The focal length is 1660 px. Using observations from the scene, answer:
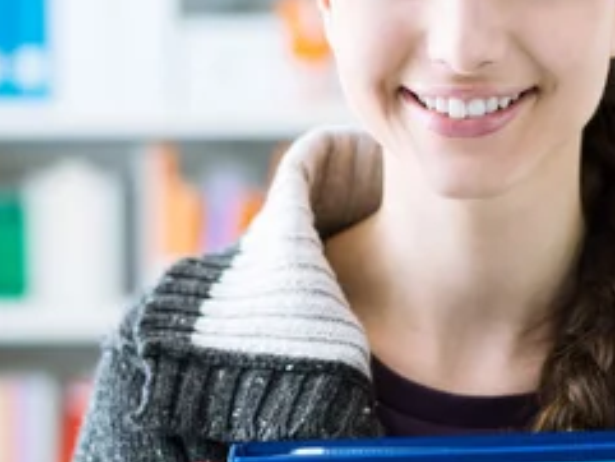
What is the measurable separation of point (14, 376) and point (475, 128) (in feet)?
7.95

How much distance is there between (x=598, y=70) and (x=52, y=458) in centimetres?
243

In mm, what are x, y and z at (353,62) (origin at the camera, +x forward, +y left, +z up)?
(1146, -32, 117)

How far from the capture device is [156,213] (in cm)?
331

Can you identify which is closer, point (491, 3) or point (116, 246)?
point (491, 3)

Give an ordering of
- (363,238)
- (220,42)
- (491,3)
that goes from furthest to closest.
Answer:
(220,42) > (363,238) > (491,3)

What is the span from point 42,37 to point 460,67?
2.32 meters

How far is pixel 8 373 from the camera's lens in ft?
11.6

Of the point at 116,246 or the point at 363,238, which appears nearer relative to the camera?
the point at 363,238

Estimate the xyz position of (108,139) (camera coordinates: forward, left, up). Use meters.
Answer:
(3.45, 0.41, 0.19)

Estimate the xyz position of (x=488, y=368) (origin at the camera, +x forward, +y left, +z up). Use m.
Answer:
(1.25, -0.14, -0.10)

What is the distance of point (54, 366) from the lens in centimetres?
374

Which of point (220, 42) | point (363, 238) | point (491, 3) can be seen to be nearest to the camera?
point (491, 3)

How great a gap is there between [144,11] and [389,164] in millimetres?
2066

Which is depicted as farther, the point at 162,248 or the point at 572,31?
the point at 162,248

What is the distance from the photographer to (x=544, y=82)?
3.67 feet

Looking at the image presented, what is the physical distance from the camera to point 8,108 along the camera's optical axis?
3.30 m

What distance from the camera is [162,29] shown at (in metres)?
3.27

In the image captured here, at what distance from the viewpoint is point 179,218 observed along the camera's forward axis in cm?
329

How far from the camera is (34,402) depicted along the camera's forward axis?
11.0ft

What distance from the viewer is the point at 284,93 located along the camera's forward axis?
3283 mm

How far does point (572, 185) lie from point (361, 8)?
24 centimetres

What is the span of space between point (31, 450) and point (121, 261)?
42 centimetres
